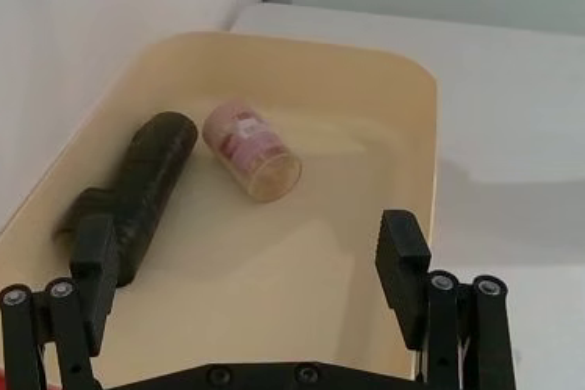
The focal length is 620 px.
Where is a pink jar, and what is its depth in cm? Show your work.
Position in the image: (252, 149)
Edge pixels: (216, 110), (287, 193)
Size in pixels = sqrt((287 - 216)^2 + (193 - 110)^2) = 109 px
Real size ≈ 9.0 cm
Depth = focal length * real size / size in pixels = 620 * 9.0 / 109 = 51.2 cm
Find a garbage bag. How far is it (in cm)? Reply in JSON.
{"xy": [139, 185], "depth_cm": 43.9}
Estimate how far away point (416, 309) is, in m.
0.148
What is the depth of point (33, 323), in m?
0.145
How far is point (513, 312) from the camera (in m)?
0.412
